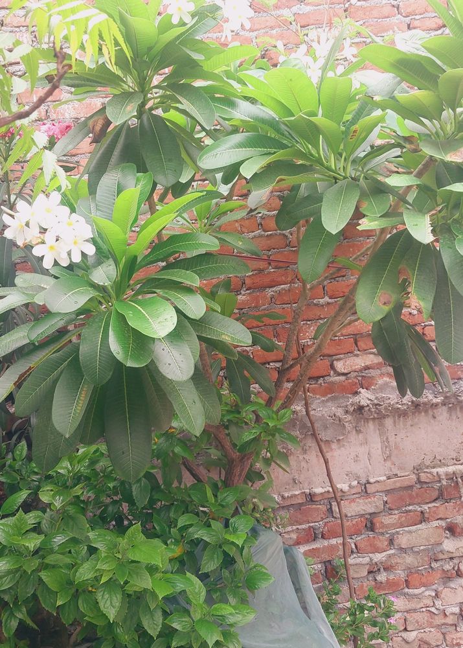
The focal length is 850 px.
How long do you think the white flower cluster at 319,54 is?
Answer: 0.23 m
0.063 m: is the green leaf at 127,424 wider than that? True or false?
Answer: true
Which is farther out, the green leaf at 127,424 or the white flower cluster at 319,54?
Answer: the white flower cluster
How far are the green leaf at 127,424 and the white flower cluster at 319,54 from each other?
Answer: 1.22 m
